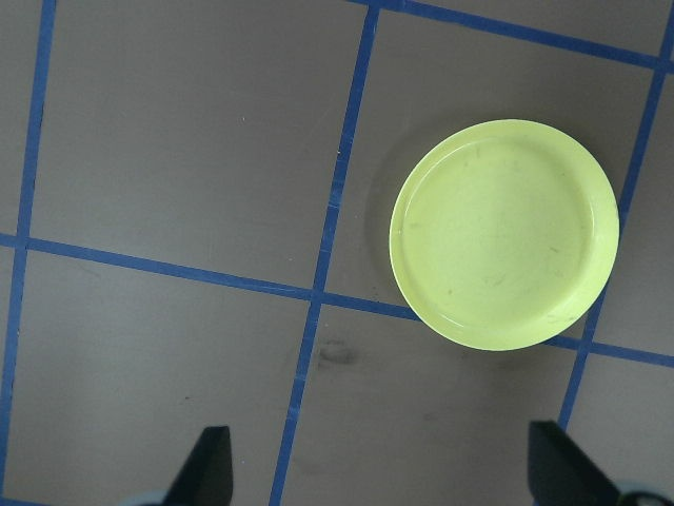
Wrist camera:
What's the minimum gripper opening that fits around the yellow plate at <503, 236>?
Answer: 7.3 inches.
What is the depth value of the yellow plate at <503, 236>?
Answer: 15.9 inches.
